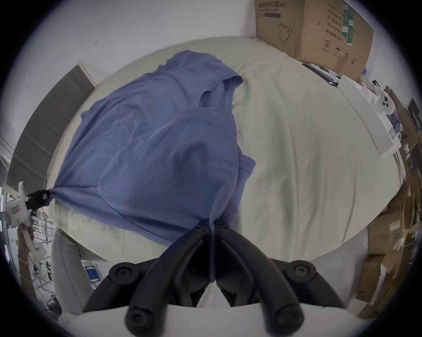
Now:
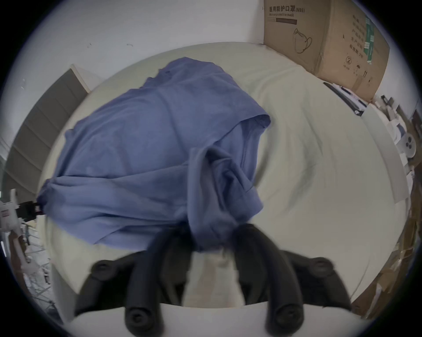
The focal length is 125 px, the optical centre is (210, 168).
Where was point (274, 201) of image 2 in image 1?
[245, 116]
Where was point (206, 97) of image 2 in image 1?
[204, 74]
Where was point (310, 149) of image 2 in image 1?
[273, 95]
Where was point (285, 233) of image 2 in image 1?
[254, 131]
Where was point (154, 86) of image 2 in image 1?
[165, 70]
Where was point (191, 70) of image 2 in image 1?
[192, 59]
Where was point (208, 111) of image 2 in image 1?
[205, 80]
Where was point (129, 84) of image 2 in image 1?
[141, 71]
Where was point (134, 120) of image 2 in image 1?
[153, 90]
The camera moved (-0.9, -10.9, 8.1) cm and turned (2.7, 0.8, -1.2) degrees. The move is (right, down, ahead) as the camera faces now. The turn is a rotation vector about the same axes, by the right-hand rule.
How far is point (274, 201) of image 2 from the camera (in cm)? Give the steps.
Same point in image 1: (245, 116)
Lens distortion: too large to triangulate
Depth ≈ 11.3 cm
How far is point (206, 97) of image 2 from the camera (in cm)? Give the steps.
Same point in image 1: (204, 74)
Lens distortion: too large to triangulate
Depth ≈ 19.0 cm
